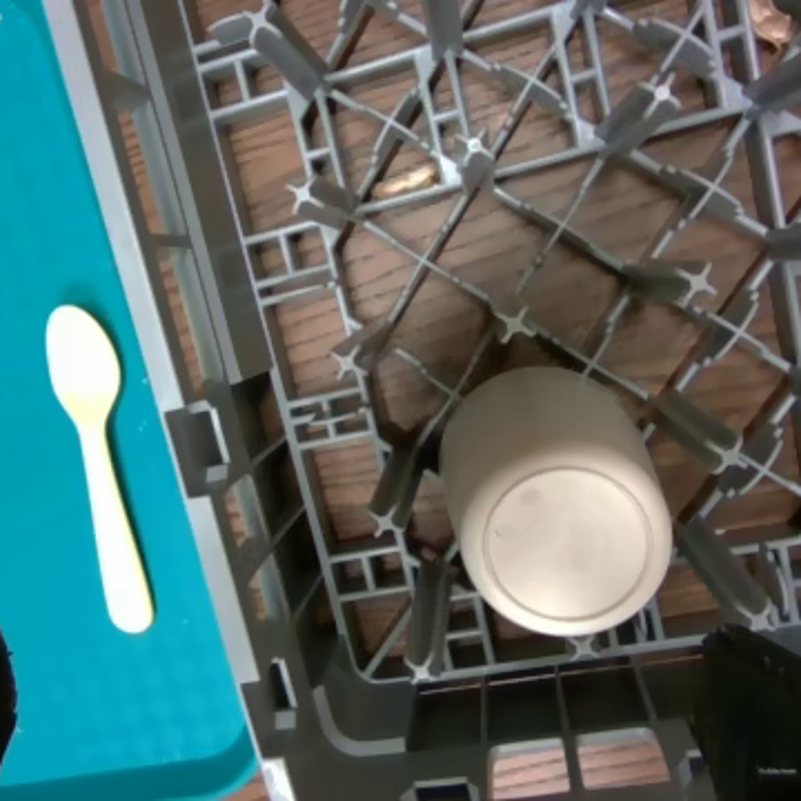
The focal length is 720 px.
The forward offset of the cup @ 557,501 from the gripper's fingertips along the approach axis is 9.3 centimetres.
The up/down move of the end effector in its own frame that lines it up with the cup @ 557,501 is 3.4 centimetres down.
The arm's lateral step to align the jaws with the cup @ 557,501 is 5.5 centimetres right.
